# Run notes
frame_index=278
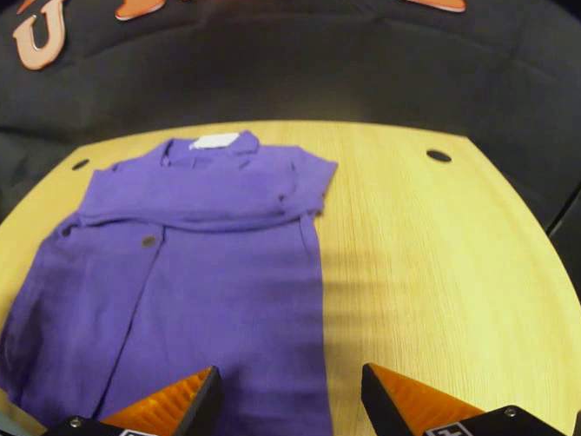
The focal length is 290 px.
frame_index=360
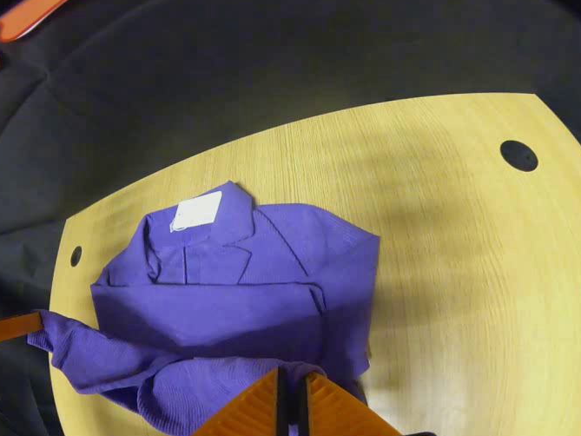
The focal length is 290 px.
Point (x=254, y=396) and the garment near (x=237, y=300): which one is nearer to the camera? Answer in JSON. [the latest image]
{"answer": "point (x=254, y=396)"}
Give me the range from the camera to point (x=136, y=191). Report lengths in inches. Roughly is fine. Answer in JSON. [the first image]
{"answer_in": 16}
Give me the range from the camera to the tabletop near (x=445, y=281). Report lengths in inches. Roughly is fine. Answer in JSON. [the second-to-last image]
{"answer_in": 10}
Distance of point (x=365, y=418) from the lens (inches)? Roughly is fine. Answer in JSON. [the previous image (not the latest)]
{"answer_in": 6}
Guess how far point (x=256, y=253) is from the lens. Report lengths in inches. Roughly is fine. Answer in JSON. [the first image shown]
{"answer_in": 12}
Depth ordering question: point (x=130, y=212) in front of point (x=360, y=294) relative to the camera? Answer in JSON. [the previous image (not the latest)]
{"answer": false}
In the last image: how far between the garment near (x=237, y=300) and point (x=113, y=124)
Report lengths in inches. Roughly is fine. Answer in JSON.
{"answer_in": 12}
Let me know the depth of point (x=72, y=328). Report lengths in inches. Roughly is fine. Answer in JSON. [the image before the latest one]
{"answer_in": 8}
